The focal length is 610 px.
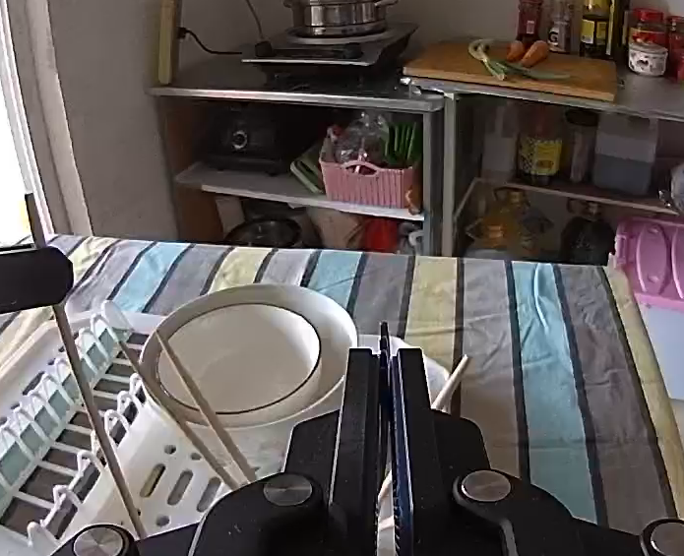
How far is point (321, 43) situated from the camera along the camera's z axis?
127.8cm

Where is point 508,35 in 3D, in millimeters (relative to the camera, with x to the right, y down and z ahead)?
(434, -629, 1453)

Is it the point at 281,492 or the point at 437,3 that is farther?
the point at 437,3

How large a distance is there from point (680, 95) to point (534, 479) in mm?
1035

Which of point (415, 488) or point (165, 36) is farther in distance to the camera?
point (165, 36)

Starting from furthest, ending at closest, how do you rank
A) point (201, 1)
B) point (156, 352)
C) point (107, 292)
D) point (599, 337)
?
point (201, 1)
point (107, 292)
point (599, 337)
point (156, 352)

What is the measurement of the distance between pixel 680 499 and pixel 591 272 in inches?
11.81

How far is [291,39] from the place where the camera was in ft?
4.32

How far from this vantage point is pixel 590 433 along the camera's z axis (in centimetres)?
42.1

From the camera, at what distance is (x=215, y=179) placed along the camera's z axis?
1540mm

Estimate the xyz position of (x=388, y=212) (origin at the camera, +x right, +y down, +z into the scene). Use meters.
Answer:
(0.104, -0.148, 1.356)

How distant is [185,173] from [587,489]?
1.39 metres

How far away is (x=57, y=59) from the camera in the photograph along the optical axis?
1130 mm

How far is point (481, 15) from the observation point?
4.775ft

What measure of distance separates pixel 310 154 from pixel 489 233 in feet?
1.61

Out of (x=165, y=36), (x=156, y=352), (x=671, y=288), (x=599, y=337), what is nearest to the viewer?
(x=156, y=352)

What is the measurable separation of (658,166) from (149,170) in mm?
1319

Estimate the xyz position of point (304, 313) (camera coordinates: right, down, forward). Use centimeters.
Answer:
(-2.8, 2.6, 44.8)

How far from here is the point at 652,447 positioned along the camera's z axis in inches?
15.71

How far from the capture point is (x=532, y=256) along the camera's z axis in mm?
1577

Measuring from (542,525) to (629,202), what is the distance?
1.50 meters

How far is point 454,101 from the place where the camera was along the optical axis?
117.2 cm

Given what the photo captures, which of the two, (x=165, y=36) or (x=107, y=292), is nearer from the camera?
(x=107, y=292)
